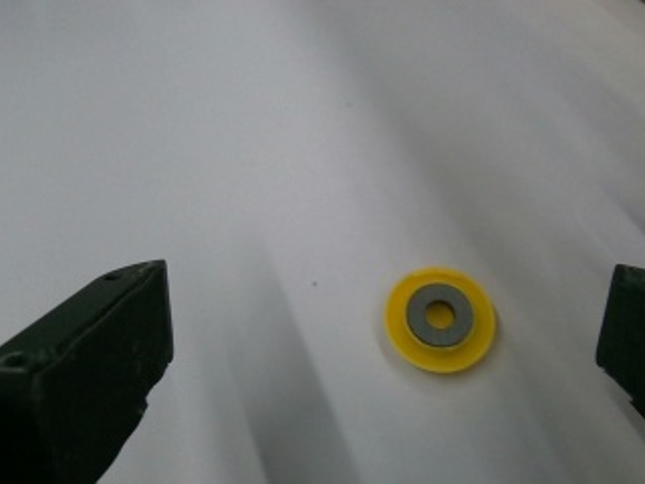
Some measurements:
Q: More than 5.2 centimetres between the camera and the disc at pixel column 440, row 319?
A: yes
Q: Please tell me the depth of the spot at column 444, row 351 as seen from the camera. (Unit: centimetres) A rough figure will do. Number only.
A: 11
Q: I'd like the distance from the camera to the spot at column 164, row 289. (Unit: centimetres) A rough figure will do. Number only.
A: 9
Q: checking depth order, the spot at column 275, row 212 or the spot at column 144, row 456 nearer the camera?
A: spot at column 144, row 456
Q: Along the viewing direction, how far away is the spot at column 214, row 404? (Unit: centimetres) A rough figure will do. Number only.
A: 12
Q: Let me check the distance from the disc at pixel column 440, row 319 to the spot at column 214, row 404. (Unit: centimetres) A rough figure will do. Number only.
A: 7
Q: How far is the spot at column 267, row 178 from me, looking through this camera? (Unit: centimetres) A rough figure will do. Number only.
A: 15
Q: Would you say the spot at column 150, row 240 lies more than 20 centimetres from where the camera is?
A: no
